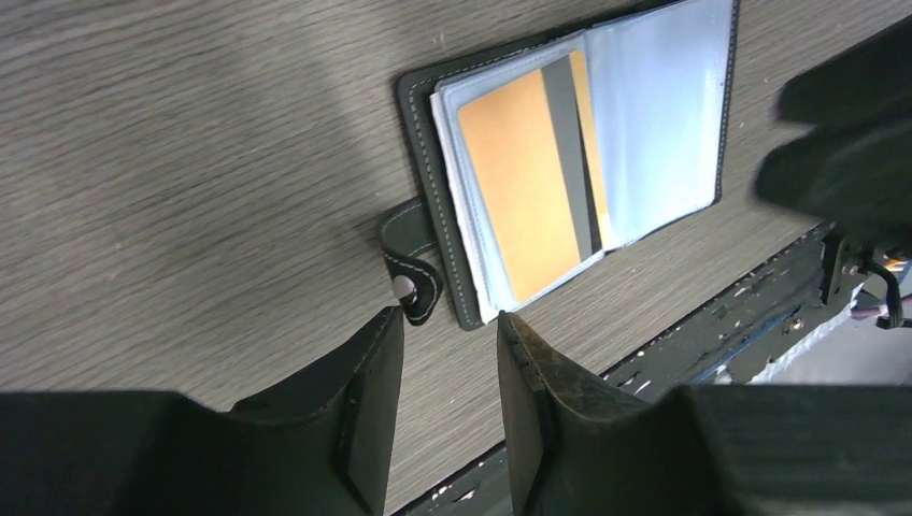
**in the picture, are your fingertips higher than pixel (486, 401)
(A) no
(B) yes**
(B)

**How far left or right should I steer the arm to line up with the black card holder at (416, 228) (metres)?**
0.011 m to the left

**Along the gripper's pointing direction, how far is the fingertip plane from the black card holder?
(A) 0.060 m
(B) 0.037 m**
(B)

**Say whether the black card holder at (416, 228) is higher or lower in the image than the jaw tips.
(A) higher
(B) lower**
(A)

